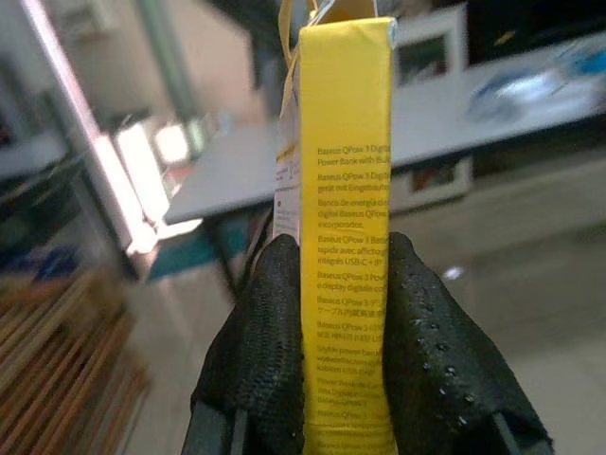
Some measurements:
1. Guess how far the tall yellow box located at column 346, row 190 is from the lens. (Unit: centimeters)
Approx. 7cm
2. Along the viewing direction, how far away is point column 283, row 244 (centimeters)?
Approx. 8cm
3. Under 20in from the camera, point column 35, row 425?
No
